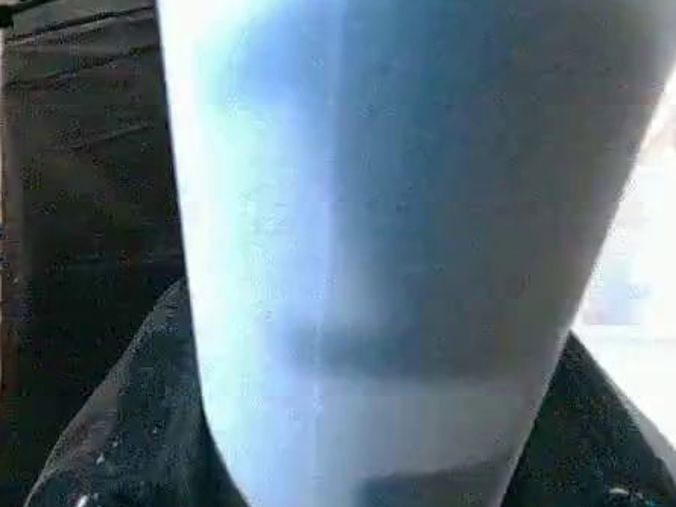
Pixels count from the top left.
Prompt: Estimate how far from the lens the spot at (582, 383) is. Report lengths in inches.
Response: 2.9 inches.

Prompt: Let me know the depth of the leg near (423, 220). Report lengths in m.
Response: 0.048 metres.

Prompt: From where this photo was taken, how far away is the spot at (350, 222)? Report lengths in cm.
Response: 4.8 centimetres.

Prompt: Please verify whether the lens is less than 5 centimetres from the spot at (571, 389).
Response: No.

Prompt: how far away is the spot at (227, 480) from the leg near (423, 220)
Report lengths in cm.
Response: 4.3 centimetres.

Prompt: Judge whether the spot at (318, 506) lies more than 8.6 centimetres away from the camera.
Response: No.

